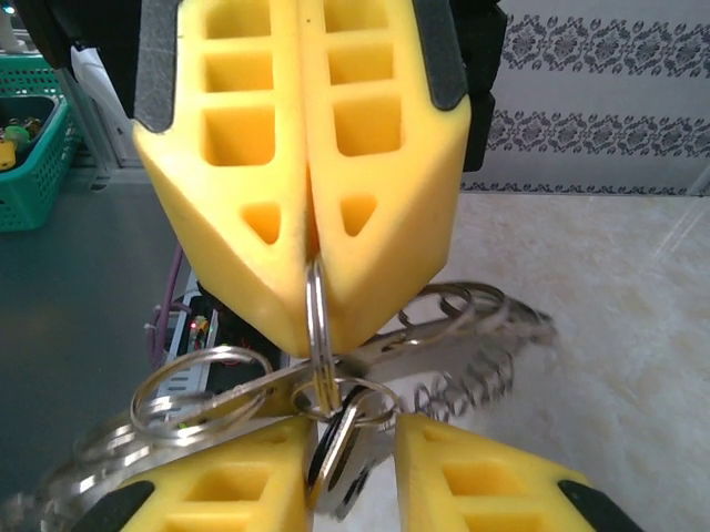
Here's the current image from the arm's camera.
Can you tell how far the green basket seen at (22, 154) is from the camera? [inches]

20.6 inches.

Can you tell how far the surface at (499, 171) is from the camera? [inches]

29.2 inches.

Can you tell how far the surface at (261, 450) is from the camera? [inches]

2.9 inches.

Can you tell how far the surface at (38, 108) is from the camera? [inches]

23.9 inches.

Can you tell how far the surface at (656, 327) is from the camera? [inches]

20.7 inches.

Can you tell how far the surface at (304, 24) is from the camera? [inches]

2.7 inches.

